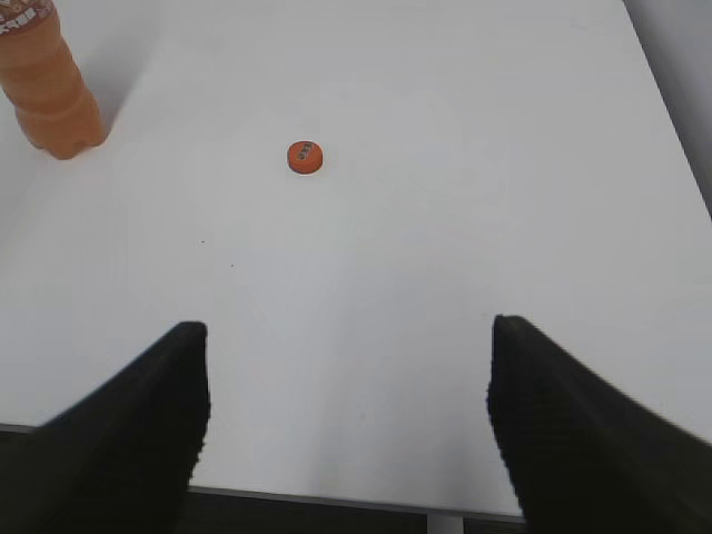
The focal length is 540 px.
Starting at the bottle near (40, 77) and applying the offset to the small orange cap near (305, 152) twice, on which side of the small orange cap near (305, 152) do you land, left or right?
Answer:
right
If a box is put right beside the bottle near (40, 77) on its left-hand side in the picture, is it horizontally closer to the small orange cap near (305, 152) than the bottle near (40, 77) is?
Answer:
no
